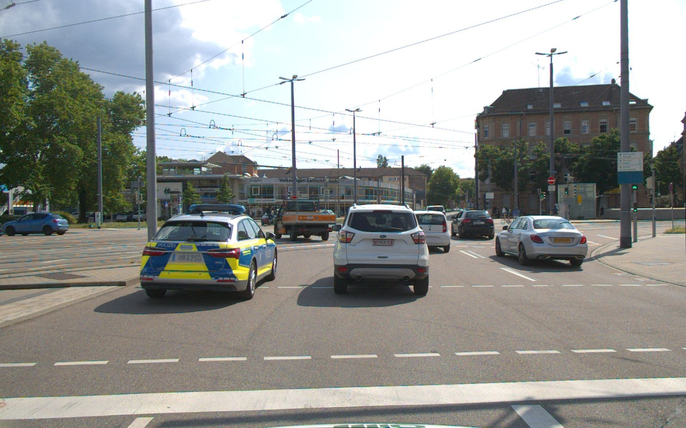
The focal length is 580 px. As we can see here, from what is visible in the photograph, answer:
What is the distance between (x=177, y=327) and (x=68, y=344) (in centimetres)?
141

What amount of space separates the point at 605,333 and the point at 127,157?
74.2m

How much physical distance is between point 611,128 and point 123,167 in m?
65.8

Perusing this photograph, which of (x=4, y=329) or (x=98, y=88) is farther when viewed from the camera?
(x=98, y=88)

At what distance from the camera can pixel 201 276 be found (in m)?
9.20

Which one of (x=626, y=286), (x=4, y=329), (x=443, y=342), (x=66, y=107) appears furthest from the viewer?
(x=66, y=107)

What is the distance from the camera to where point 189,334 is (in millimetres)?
7110

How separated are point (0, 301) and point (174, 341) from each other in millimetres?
4894

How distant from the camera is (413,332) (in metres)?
7.35

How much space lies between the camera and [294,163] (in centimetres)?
5644

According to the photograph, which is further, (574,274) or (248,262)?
(574,274)

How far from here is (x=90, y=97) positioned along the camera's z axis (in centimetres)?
7681

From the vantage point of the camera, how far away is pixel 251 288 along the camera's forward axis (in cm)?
1006

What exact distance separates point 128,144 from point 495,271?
216 feet

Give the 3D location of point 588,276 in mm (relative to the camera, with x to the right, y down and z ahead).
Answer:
(5994, 1579, 14401)

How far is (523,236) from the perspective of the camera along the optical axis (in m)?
17.3

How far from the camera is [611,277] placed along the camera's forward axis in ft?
46.8

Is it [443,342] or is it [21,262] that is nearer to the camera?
[443,342]

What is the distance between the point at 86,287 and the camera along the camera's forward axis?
1132cm

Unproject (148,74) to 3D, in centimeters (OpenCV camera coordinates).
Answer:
(-518, -336, 1493)

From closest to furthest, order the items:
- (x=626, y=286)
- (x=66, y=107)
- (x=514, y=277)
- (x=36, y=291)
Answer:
(x=36, y=291) < (x=626, y=286) < (x=514, y=277) < (x=66, y=107)

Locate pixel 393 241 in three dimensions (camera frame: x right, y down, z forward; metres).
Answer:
(0.80, 0.52, 10.17)

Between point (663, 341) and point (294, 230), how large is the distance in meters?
21.6
